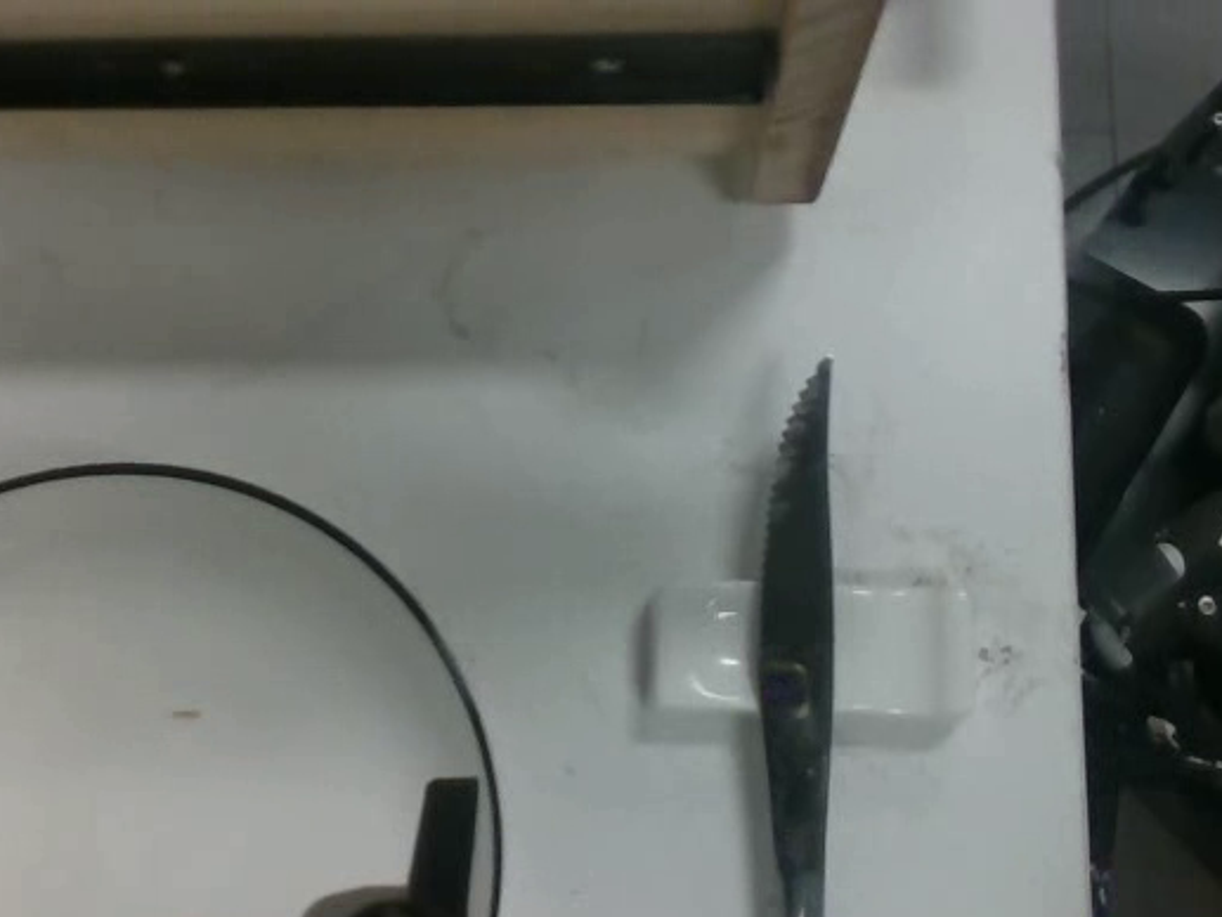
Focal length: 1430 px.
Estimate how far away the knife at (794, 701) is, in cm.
30.1
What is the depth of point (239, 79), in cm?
29.9
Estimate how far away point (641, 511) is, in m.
0.339
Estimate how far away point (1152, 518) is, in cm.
70.3
